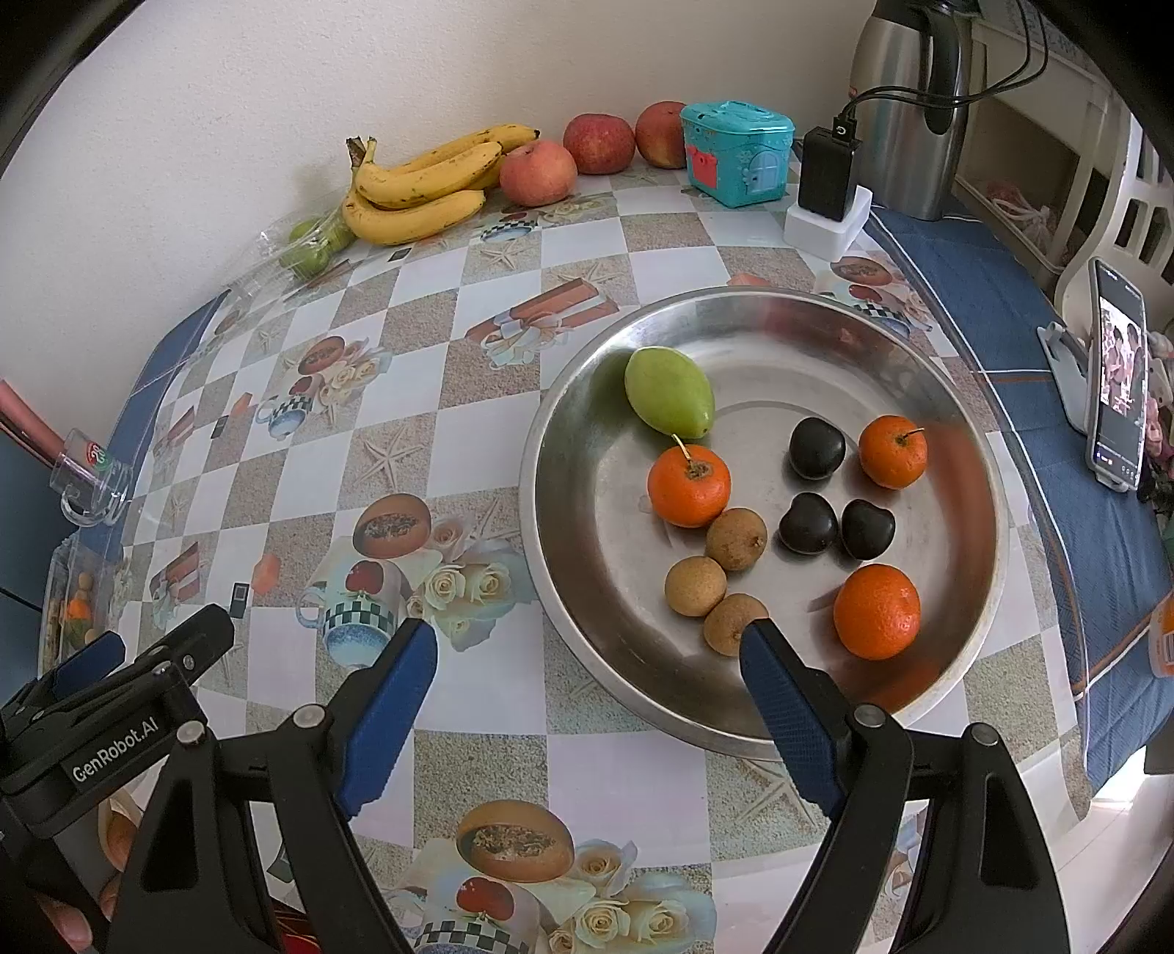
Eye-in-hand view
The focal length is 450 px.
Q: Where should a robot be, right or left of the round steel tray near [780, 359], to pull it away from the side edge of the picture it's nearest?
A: Left.
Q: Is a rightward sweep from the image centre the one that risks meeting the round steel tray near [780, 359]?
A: Yes.
